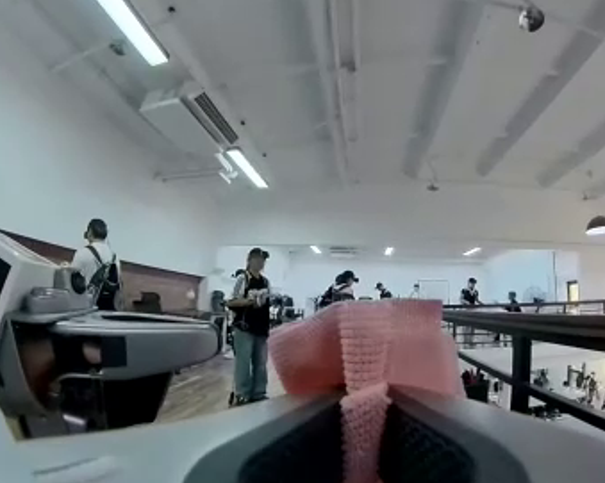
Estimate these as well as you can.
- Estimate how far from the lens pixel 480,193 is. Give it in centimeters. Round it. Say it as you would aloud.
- Four hundred seventy-nine centimetres.
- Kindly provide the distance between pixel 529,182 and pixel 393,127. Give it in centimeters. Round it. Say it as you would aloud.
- Three hundred forty-seven centimetres.
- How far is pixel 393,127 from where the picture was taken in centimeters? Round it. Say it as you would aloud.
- Three hundred eighty-seven centimetres.
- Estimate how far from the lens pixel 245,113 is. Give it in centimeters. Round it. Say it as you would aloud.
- Three hundred seventy centimetres.
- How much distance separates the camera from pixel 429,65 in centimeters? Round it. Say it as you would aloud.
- Two hundred sixty-six centimetres.
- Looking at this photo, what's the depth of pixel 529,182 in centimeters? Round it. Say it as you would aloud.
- Four hundred forty-three centimetres.
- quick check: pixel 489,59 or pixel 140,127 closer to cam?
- Pixel 489,59.
